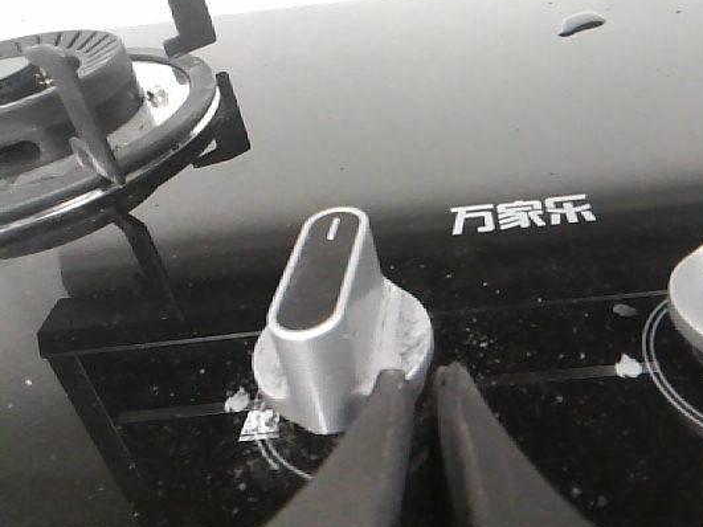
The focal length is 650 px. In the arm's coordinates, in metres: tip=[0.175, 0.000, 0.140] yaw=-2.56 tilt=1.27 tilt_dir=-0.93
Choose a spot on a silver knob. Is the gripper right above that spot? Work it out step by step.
Silver knob: at (332, 317)
Going straight down, the gripper lands at: (444, 518)
Gap right in the picture ≈ -0.017 m
Gap up in the picture ≈ 0.018 m
Picture right, in the arm's axes = (cos(yaw), sin(yaw)) = (cos(-2.56), sin(-2.56)) = (-0.836, -0.549)
Picture up, in the arm's axes = (-sin(yaw), cos(yaw)) = (0.549, -0.836)
Move = gap right × picture right + gap up × picture up = -0.017 × (-0.836, -0.549) + 0.018 × (0.549, -0.836) = (0.024, -0.006) m
Target = tip + move = (0.175, 0.000) + (0.024, -0.006) = (0.199, -0.006) m
Length of the move = √(0.024² + (-0.006)²) = 0.025 m
Lined up (within 0.02 m)? 0.025 ≥ 0.02, so no
